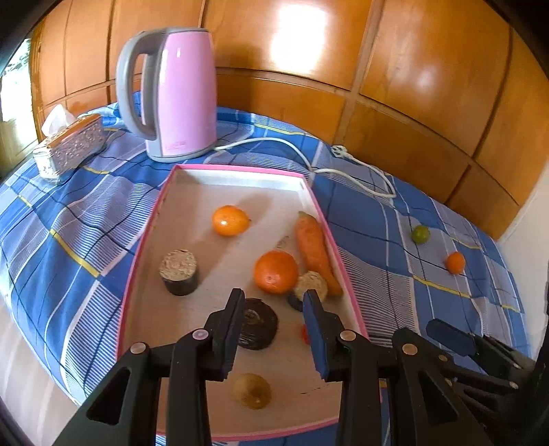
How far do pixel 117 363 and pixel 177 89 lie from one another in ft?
1.11

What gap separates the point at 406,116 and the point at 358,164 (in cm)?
17.9

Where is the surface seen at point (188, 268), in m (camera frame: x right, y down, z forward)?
(-0.069, 0.024, 0.162)

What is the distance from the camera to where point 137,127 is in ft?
0.76

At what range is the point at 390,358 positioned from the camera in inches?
2.52

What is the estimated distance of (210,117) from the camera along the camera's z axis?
31.6 cm

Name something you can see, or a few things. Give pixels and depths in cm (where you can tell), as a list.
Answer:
- pink-rimmed tray [147, 239]: 17.7 cm
- pink kettle [172, 96]: 23.8 cm
- silver tissue box [70, 147]
- brown kiwi-like fruit [252, 391]: 11.1 cm
- carrot [316, 253]: 20.7 cm

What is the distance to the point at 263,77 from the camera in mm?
379

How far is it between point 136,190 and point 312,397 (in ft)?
1.08

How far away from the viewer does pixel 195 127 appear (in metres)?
0.30

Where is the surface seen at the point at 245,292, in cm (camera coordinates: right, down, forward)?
(-2.5, 4.9, 18.7)

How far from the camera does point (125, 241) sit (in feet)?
0.65

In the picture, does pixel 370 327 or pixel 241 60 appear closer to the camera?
pixel 370 327

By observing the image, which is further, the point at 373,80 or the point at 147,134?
the point at 373,80

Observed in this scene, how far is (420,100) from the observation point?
1.032 feet

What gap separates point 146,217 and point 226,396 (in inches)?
8.47

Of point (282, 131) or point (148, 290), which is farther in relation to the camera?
point (282, 131)

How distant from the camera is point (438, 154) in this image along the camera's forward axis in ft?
1.26
